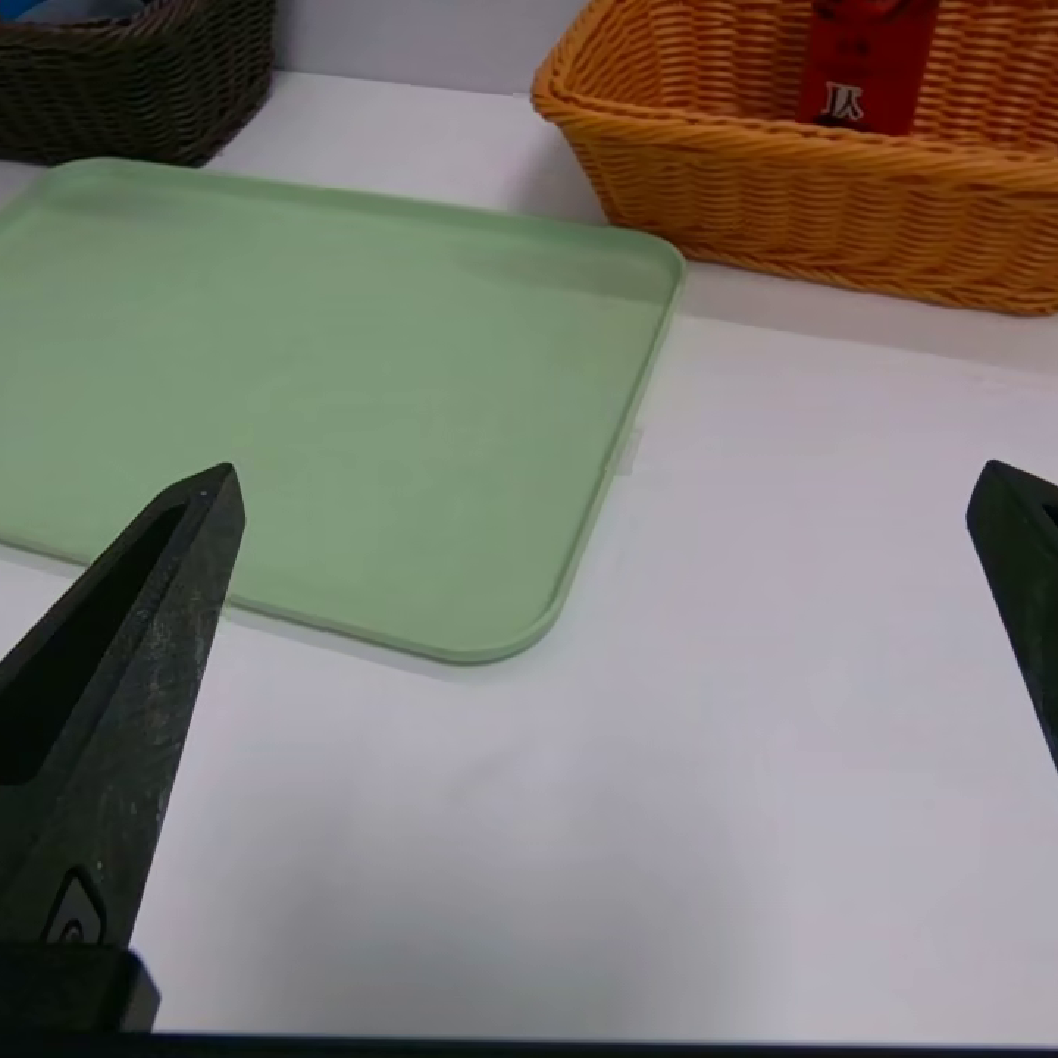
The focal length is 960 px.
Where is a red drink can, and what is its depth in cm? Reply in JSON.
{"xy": [861, 75], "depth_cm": 43.7}
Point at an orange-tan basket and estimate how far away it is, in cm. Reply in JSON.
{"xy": [920, 207], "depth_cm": 40.3}
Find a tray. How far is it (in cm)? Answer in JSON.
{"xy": [378, 347], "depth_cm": 44.5}
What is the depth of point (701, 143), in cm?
39.9
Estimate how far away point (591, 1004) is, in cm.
25.6
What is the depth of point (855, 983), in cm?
25.6
